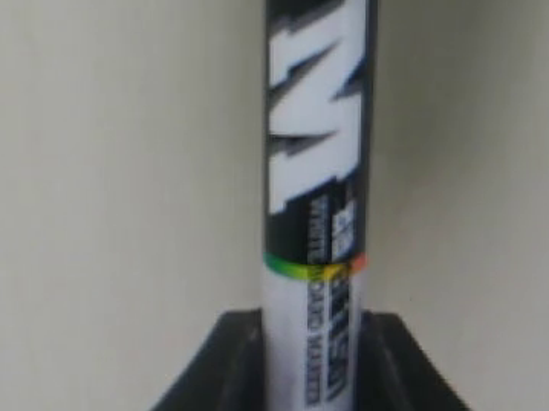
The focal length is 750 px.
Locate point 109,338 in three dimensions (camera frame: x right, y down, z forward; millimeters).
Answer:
(-36, 29, 170)

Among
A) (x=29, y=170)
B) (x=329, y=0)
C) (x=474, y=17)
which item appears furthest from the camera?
(x=29, y=170)

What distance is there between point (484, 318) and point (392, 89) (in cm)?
5.2

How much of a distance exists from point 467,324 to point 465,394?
17 mm

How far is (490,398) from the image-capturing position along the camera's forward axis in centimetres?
16.0

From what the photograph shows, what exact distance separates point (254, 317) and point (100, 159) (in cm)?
5.7

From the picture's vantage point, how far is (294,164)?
0.092 meters

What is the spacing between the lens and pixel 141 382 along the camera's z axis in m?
0.173

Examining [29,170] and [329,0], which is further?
[29,170]

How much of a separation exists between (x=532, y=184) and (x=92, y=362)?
103 millimetres

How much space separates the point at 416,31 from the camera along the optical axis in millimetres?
133

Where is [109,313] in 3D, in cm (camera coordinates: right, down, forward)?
(-3.6, 2.3, 16.7)

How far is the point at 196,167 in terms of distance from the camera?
0.150m

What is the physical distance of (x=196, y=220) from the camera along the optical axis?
15.5 cm

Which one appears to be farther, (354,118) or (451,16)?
(451,16)

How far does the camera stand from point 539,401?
158 millimetres

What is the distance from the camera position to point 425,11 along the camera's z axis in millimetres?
131

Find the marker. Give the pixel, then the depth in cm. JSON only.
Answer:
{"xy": [320, 142], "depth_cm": 9.0}
